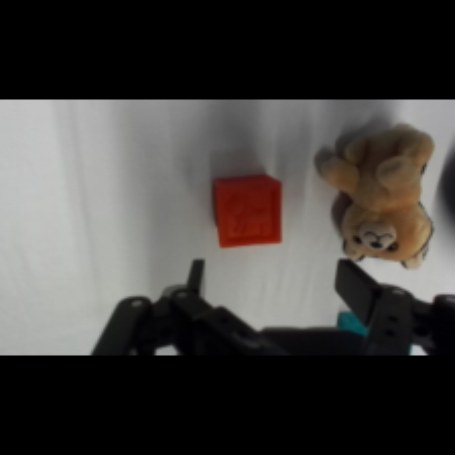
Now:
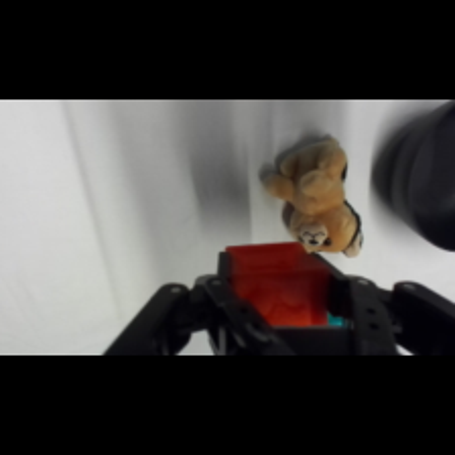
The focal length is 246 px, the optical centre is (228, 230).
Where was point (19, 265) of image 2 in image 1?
[18, 228]
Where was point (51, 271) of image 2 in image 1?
[55, 240]
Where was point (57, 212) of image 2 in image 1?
[72, 170]
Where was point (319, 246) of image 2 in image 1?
[381, 251]
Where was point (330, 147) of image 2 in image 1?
[417, 132]
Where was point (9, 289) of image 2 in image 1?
[3, 255]
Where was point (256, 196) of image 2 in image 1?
[307, 183]
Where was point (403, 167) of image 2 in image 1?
out of view
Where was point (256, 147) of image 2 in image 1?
[318, 124]
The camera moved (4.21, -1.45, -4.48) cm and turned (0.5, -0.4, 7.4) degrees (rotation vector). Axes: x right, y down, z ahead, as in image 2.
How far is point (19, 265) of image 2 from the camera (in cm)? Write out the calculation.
In image 1: (18, 228)
Lens distortion: small
Corrected for the turn = (18, 228) rotated by (-0.5, 0.4, -7.4) degrees = (22, 257)
Shift in y = 257 - 265 = -8 px, too small to triangulate
Depth by eye ≈ 29.4 cm
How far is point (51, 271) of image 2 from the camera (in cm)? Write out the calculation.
In image 1: (55, 240)
Lens distortion: small
Corrected for the turn = (55, 240) rotated by (-0.5, 0.4, -7.4) degrees = (60, 264)
Shift in x = 60 - 51 = 9 px, too small to triangulate
Depth by eye ≈ 30.0 cm
